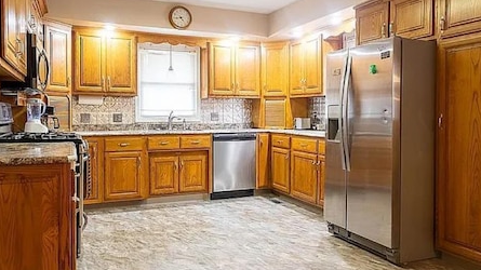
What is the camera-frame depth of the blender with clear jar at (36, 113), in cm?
410.9
